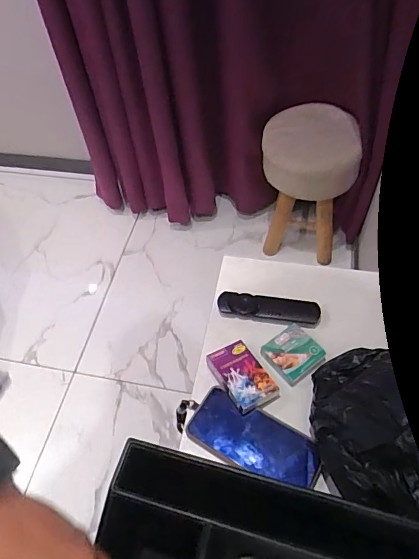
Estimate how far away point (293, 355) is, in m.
0.586
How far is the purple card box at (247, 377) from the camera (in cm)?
57.3
